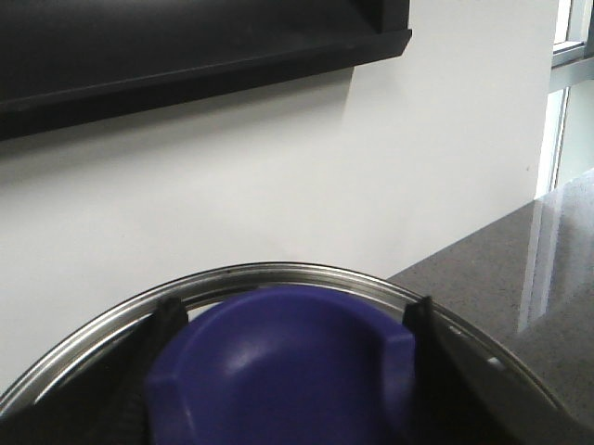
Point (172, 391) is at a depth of 0.075 m.
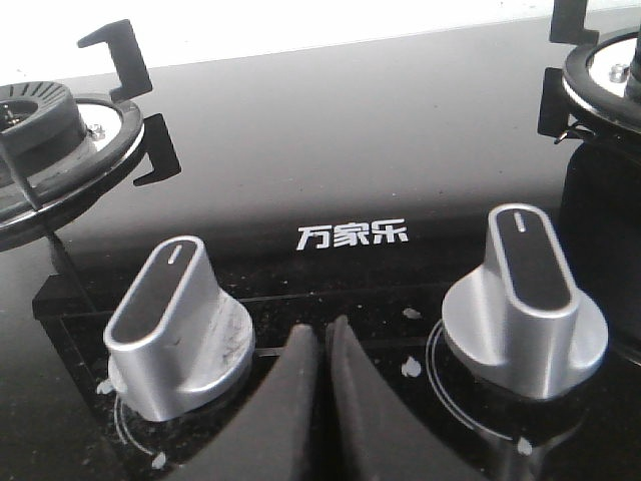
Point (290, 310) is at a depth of 0.189 m.
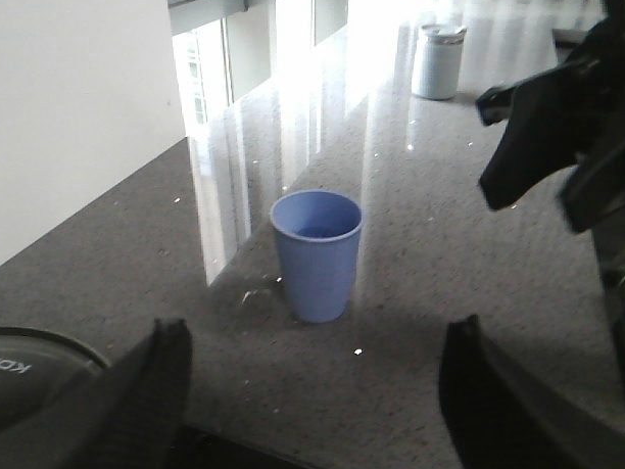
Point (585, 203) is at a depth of 0.242 m.
